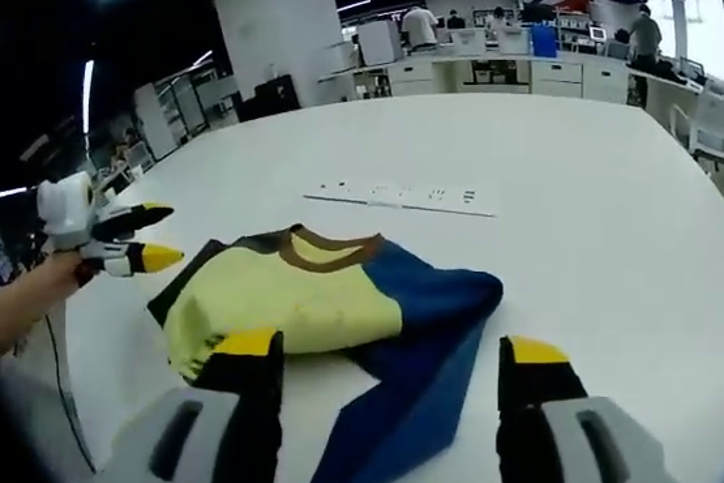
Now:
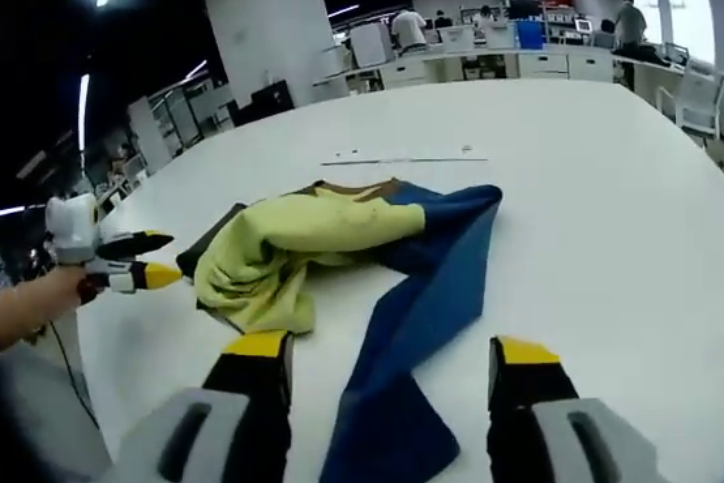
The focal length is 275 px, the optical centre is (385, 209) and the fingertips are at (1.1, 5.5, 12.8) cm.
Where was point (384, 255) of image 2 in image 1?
[359, 354]
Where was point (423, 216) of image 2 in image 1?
[400, 319]
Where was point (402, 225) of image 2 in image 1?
[374, 332]
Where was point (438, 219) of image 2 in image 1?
[420, 324]
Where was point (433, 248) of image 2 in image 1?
[420, 356]
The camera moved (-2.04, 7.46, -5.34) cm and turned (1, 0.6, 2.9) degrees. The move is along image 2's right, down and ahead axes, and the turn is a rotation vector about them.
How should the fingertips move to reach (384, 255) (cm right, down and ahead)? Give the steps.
In image 1: (359, 354)
Lens distortion: too large to triangulate
Depth by eye ≈ 24.5 cm
Right of the camera = (x − centre x) × depth ÷ focal length = (384 − 385) × 24.5 ÷ 275 = -0.1 cm
Down from the camera = (y − centre y) × depth ÷ focal length = (255 − 209) × 24.5 ÷ 275 = 4.1 cm
Offset = (right, down, depth) − fingertips = (-0.1, 4.1, 24.5) − (1.1, 5.5, 12.8) = (-1.2, -1.4, 11.7) cm
Between the fingers? no
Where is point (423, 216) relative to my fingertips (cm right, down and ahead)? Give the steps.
In image 1: (400, 319)
Lens distortion: small
Without the rotation = (400, 319) rotated by (-1, -0.6, -2.9) degrees = (403, 324)
Parallax in y = 324 − 216 = 108 px
Pixels from centre = 324 − 209 = 115 px
Depth = (focal length × move down − pixels from centre × move ahead) ÷ parallax = (275 × 7.46 − 115 × (-5.34)) ÷ 108 = (2051.5 − (-614.1)) ÷ 108 = 2665.6 ÷ 108 = 24.7 cm
Right of the camera = (x − centre x) × depth ÷ focal length = (423 − 385) × 24.7 ÷ 275 = 3.4 cm
Down from the camera = (y − centre y) × depth ÷ focal length = (216 − 209) × 24.7 ÷ 275 = 0.6 cm
Offset = (right, down, depth) − fingertips = (3.4, 0.6, 24.7) − (1.1, 5.5, 12.8) = (2.3, -4.9, 11.9) cm
Between the fingers? no
